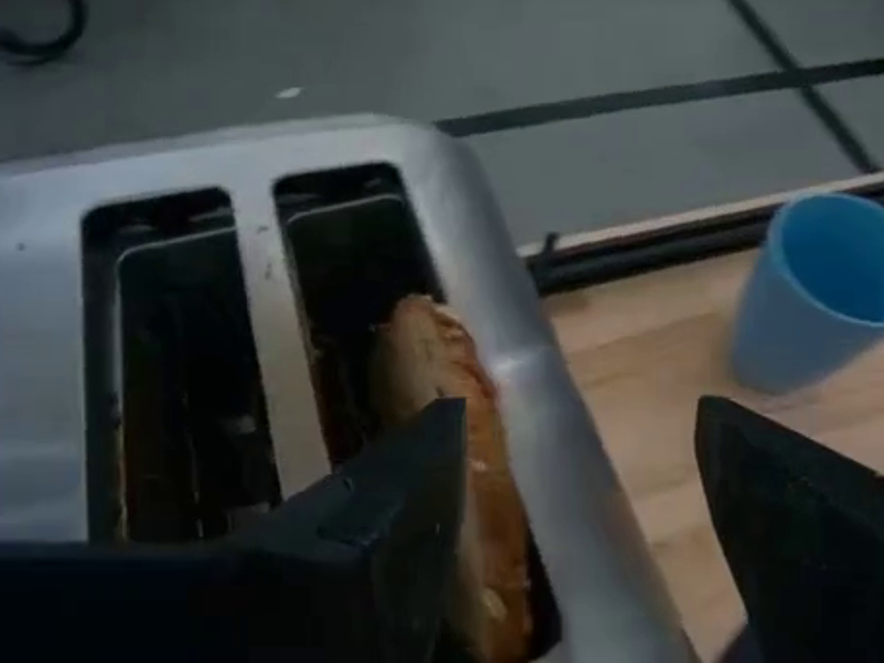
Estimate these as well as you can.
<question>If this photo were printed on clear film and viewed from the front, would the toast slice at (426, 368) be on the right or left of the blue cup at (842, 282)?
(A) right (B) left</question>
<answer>B</answer>
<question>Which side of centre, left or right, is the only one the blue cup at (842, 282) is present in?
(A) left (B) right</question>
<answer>B</answer>
